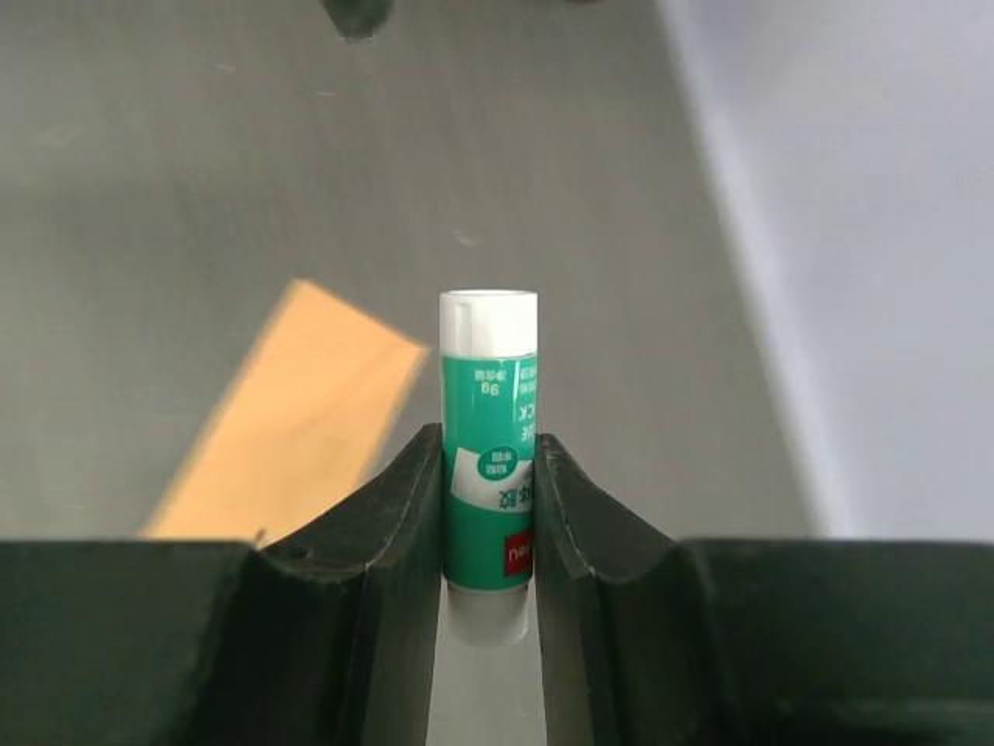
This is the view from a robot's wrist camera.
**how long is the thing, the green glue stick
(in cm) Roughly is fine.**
7 centimetres.

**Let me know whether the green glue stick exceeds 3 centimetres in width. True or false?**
false

